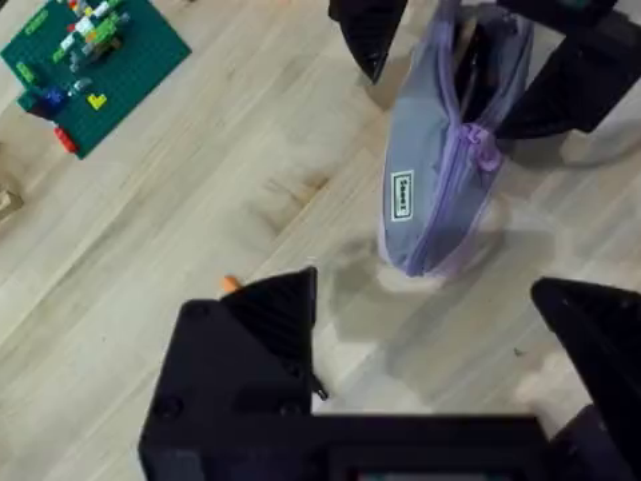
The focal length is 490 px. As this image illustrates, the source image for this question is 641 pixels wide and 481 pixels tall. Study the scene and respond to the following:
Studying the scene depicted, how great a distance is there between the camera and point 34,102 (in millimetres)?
482

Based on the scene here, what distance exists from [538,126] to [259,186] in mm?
250

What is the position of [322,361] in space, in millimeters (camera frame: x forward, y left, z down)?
(444, -2, 111)

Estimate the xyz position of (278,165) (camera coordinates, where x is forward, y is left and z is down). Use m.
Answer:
(0.463, 0.040, -0.072)

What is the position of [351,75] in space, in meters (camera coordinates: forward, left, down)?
(0.455, -0.029, -0.154)

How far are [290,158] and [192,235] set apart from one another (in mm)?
122

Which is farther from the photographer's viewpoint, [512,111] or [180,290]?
[180,290]

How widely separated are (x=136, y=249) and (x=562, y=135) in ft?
1.34

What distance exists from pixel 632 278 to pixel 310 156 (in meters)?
0.29

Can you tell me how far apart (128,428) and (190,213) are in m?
0.22

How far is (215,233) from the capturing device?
1.548 ft

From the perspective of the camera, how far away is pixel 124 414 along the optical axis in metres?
0.48

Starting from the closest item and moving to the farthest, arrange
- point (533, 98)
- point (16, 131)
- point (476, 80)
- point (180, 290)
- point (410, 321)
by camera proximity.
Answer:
point (533, 98) → point (476, 80) → point (410, 321) → point (180, 290) → point (16, 131)

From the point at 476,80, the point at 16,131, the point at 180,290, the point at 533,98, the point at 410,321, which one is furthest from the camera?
the point at 16,131

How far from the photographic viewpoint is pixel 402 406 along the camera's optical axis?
0.43 m

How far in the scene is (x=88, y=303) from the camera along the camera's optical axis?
0.49 m

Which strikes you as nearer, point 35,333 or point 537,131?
point 537,131

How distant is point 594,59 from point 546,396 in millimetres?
270

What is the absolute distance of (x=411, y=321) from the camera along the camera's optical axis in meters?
0.43

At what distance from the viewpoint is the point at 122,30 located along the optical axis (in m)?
0.50

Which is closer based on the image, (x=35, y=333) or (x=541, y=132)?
(x=541, y=132)

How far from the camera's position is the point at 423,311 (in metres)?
0.43

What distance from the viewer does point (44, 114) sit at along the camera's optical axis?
500 mm
